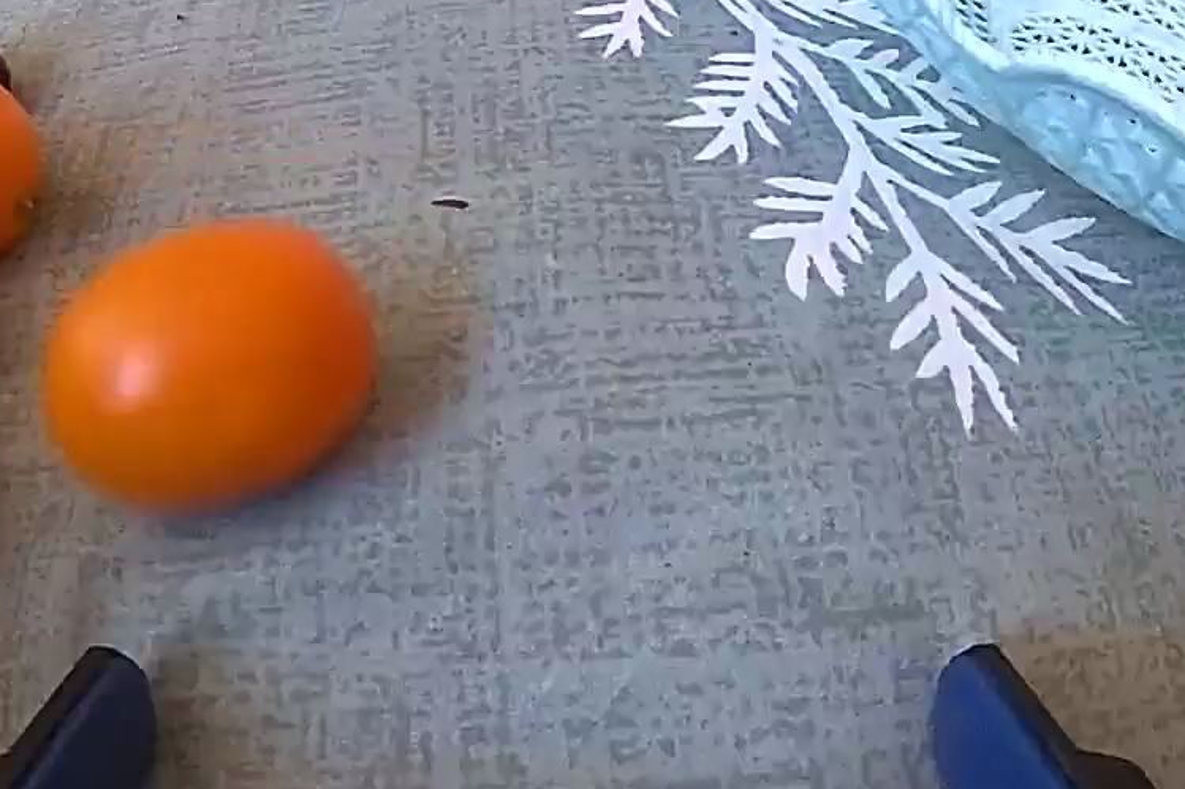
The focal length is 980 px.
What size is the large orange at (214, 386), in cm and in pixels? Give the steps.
True span ≈ 3.4 cm
Edges: (164, 236), (251, 497)
Apparent span = √((251 − 164)² + (497 − 236)²) = 275 px
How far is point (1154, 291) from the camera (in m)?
0.145
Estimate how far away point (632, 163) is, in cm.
16.4
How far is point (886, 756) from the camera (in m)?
0.104
